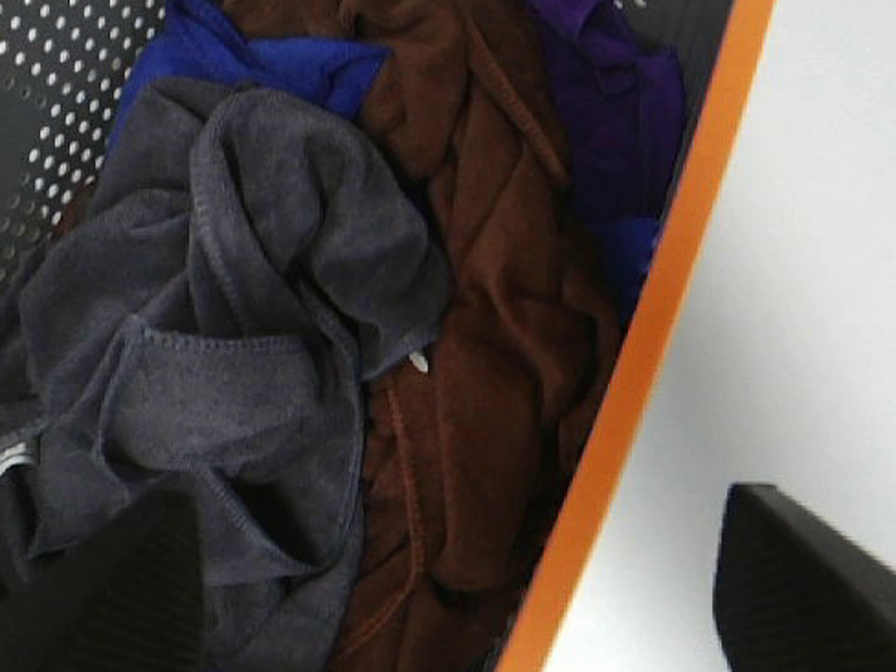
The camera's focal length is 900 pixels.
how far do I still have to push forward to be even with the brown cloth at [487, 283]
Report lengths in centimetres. 21.2 centimetres
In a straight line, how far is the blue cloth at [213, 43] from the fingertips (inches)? 12.1 inches
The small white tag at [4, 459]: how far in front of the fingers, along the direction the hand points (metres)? 0.229 metres
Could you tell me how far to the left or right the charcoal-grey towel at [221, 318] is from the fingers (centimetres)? left by 8.4 centimetres
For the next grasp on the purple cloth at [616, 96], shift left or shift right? right
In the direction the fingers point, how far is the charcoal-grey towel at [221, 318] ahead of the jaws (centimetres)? 21.4 centimetres
